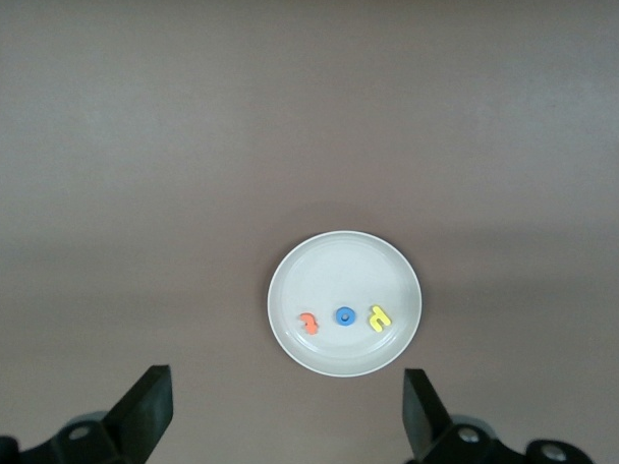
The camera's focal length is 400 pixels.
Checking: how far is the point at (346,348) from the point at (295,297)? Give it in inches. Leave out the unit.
3.9
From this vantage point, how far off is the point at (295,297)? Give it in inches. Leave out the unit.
20.7
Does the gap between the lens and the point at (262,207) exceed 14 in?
yes
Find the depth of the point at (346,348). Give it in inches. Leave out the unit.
21.1
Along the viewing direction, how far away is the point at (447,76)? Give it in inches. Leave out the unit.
18.7
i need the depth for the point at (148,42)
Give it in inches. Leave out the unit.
19.0
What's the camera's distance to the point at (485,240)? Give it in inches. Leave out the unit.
19.9
